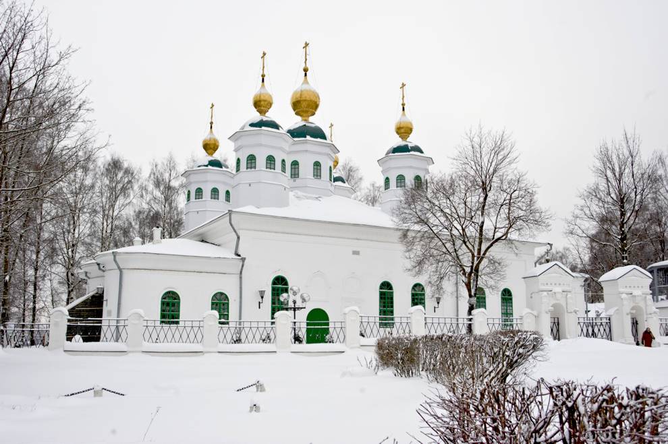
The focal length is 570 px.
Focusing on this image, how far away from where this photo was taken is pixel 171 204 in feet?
108

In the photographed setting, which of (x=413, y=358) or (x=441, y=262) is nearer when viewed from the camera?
(x=413, y=358)

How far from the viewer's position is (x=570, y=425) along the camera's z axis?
12.2 ft

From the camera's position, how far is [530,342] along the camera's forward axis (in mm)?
10328

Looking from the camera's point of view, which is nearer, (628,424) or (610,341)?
(628,424)

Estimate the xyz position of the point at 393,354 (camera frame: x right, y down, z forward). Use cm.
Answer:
(120, 268, 1145)

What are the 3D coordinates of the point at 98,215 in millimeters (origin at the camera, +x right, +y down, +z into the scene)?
(-11798, -304, 28453)

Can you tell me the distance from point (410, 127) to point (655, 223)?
13849mm

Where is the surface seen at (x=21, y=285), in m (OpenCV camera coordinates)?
(-12.40, 2.51, 22.55)

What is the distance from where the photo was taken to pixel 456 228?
70.2 feet

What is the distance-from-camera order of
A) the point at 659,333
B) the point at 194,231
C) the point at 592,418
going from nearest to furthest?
the point at 592,418, the point at 659,333, the point at 194,231

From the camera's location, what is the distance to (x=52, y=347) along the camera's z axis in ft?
46.6

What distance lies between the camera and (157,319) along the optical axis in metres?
19.0

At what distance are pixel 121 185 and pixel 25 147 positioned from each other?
58.1 ft

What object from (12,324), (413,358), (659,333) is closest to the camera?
(413,358)

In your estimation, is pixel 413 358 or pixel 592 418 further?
pixel 413 358

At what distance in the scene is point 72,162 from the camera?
40.7 ft

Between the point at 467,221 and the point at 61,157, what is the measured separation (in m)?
14.8

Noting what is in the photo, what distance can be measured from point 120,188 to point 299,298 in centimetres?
1344

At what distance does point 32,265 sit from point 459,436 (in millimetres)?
22351

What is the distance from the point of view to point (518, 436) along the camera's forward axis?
368cm

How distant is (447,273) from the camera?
22.1 metres

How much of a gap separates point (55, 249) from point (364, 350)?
13567 mm
